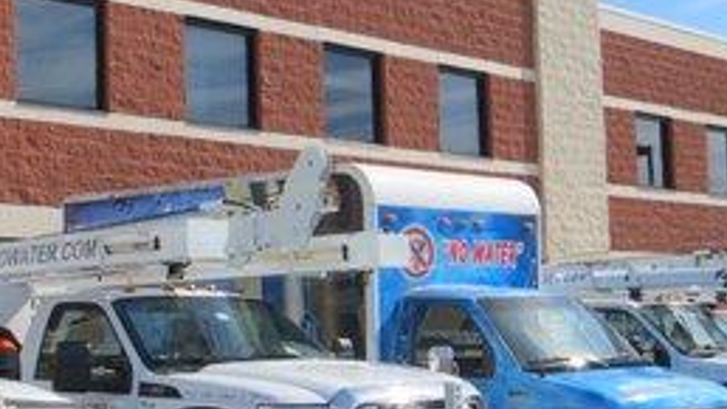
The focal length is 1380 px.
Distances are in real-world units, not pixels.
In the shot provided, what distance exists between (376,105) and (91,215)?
9.53 metres

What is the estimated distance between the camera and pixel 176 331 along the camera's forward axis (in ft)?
30.2

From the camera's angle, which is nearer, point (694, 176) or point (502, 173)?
point (502, 173)

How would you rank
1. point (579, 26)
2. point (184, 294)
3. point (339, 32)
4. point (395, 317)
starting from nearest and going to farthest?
point (184, 294) < point (395, 317) < point (339, 32) < point (579, 26)

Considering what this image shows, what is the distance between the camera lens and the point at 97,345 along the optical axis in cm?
926

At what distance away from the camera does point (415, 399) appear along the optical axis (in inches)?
329

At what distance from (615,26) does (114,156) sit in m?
13.9

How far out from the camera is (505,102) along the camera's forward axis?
26094 mm

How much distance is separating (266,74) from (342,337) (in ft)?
35.3

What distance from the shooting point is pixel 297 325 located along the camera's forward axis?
33.6ft

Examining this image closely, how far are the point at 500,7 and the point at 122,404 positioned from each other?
18567 millimetres

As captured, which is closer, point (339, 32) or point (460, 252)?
point (460, 252)

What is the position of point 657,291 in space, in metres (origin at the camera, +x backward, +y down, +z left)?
(-16.67, 1.04, -3.46)

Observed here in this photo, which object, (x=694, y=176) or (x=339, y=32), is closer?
(x=339, y=32)

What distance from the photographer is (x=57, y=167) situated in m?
18.7

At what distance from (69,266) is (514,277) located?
16.4 ft

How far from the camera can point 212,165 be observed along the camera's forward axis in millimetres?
20674

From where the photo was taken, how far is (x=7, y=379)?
750cm

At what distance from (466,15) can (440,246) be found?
44.4ft

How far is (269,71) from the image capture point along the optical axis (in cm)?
2167

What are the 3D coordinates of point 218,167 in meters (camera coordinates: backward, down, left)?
(-20.73, -0.55, 2.18)

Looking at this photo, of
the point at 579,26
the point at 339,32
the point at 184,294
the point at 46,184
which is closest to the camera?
the point at 184,294

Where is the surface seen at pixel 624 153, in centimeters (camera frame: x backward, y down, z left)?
(-2949, -104, -539)
